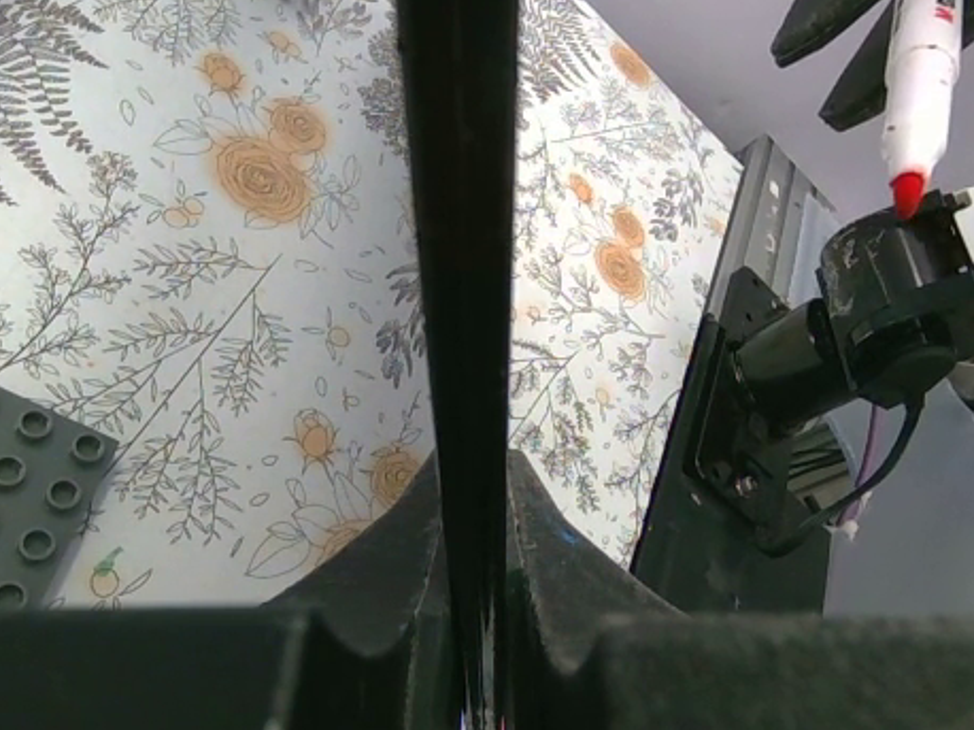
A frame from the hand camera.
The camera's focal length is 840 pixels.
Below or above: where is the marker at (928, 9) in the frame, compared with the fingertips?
above
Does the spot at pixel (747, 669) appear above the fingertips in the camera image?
nope
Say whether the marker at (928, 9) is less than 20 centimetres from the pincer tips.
yep
